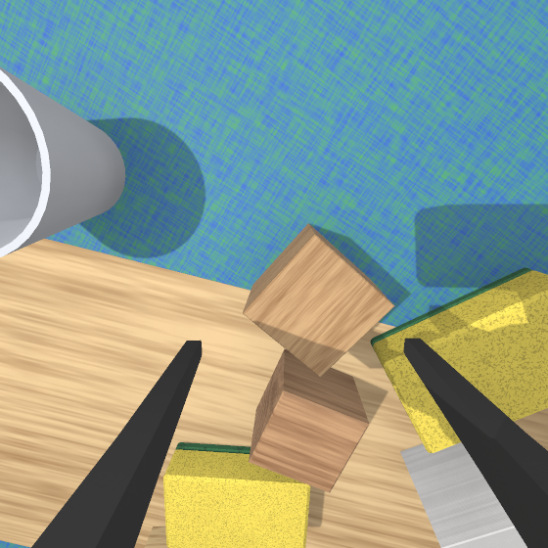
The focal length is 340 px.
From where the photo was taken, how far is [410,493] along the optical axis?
0.248m

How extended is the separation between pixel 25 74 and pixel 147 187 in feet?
0.290

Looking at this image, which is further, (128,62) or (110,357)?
(110,357)

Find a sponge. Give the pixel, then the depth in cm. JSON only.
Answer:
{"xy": [479, 347], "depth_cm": 18.2}

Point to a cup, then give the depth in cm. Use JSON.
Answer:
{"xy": [67, 162], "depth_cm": 13.3}

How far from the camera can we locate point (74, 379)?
0.236 meters

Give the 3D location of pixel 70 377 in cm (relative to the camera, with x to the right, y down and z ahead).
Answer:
(-14.2, 7.2, 23.6)

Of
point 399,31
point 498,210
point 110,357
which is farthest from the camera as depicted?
point 110,357

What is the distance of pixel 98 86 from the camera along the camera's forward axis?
190 millimetres

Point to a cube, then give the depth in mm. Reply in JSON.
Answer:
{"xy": [315, 301], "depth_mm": 161}

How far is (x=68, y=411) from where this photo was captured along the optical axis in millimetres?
243

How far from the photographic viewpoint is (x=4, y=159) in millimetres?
179

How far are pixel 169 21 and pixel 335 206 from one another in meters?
0.134

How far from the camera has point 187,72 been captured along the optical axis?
186mm

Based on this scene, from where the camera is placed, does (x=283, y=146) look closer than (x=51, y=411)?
Yes

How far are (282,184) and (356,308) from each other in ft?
0.283

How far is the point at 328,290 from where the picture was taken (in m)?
0.159

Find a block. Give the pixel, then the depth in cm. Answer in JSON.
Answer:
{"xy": [307, 424], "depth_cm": 18.0}

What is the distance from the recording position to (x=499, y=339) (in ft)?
0.591

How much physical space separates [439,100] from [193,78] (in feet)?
0.447

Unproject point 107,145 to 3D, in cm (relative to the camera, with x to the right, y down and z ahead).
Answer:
(-8.9, -6.9, 18.0)
